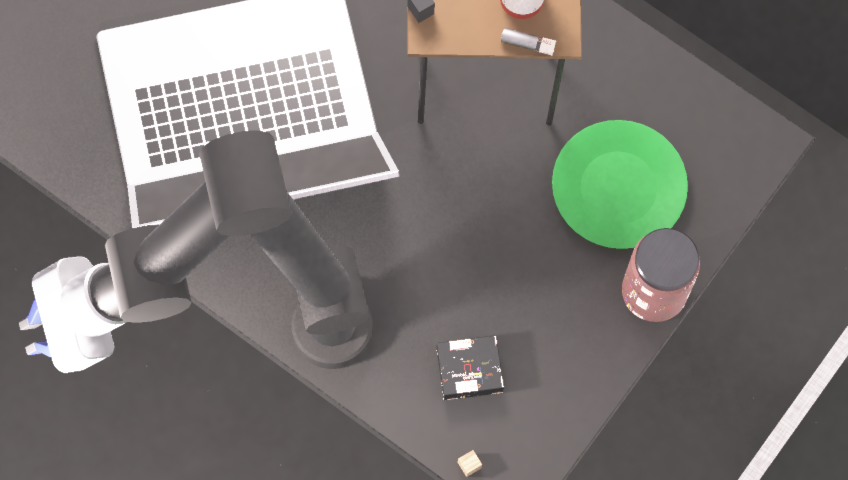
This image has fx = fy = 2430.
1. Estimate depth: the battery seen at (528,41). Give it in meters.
2.93
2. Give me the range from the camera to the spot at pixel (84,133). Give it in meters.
3.18
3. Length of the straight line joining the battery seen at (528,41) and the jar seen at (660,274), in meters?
0.33
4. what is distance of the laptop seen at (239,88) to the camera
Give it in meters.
3.19
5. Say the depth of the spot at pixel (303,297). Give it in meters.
2.87
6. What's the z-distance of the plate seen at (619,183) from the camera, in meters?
3.17
